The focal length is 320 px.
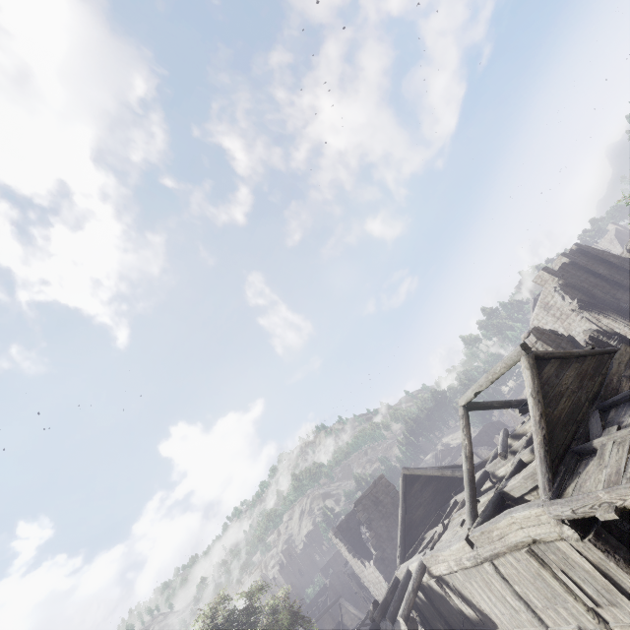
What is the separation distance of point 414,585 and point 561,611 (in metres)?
6.44

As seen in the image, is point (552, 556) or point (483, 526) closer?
point (552, 556)

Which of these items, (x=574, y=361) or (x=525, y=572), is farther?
(x=574, y=361)

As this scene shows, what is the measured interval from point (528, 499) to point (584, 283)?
81.0 feet

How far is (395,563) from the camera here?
25.5m

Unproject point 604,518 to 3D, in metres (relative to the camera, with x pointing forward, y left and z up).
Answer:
(6.74, -6.20, -4.35)

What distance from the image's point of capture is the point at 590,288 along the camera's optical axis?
87.2 feet

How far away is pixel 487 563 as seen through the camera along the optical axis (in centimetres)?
1093

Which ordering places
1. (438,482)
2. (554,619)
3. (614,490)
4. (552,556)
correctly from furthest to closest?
(438,482), (554,619), (552,556), (614,490)

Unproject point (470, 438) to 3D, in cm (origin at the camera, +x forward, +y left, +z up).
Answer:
(1406, -692, -552)

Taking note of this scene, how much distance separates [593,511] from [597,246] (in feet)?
285

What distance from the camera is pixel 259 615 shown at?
19359mm

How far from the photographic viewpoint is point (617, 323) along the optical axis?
2375 centimetres

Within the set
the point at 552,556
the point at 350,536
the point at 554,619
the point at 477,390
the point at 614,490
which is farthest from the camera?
the point at 350,536

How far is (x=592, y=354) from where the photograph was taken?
12.2 metres

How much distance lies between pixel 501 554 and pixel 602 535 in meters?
3.85

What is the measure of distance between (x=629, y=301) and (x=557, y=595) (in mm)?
27965

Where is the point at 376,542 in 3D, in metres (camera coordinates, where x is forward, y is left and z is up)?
(26.34, -5.15, -19.06)

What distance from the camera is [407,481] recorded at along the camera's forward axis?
21.6m

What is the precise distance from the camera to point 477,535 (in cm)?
1081

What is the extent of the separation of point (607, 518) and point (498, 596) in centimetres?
725

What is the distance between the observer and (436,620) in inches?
628

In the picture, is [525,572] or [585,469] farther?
[525,572]
